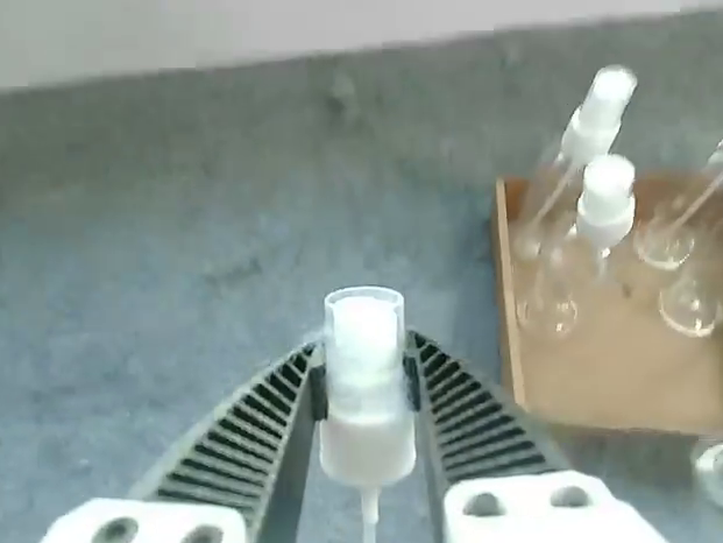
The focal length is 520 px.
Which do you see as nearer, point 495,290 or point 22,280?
point 495,290

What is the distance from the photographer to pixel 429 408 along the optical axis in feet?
0.341

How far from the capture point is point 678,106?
395 millimetres

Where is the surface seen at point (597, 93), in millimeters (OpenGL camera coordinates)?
(102, 77, -229)

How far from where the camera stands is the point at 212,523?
73 mm

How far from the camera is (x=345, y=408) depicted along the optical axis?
0.406 feet

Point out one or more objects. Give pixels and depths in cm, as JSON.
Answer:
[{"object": "shallow brown cardboard box", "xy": [596, 383], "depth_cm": 31.1}]

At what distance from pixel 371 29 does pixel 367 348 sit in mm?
393

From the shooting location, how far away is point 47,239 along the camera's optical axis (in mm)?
395

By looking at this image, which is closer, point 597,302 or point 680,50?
point 597,302

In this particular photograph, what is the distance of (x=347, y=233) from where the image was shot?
0.374 m

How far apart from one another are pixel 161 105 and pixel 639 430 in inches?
16.65

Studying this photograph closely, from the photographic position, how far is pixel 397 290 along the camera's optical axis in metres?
0.350

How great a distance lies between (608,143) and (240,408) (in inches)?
8.71

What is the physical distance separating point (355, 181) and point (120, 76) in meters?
0.245

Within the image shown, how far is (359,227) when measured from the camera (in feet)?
1.229

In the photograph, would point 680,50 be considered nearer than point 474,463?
No

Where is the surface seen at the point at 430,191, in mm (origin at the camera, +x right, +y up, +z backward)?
(50, 58, -382)
